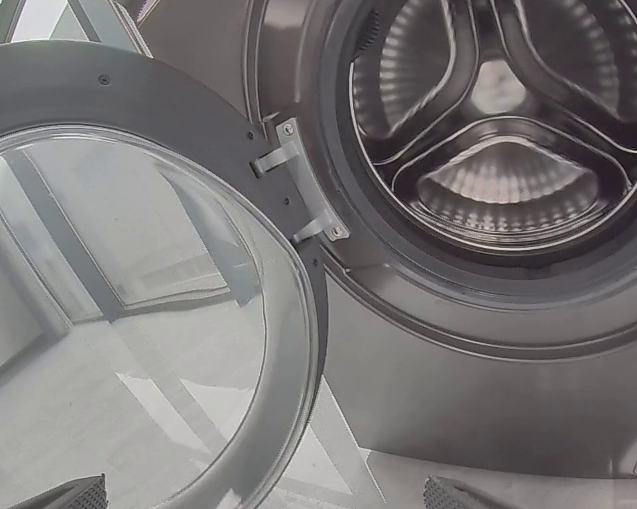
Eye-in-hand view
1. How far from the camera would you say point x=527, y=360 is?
About 32.5 cm from the camera.
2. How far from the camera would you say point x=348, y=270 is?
About 38.8 cm from the camera.
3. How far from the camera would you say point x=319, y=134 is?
About 32.3 cm from the camera.
